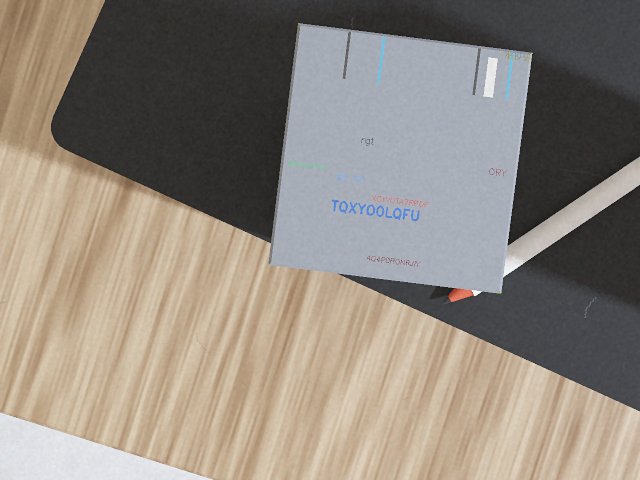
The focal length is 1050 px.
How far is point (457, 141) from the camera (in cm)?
31.0
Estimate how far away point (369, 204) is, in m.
0.310
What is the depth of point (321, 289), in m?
0.511
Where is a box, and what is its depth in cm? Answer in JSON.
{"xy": [399, 158], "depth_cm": 31.0}
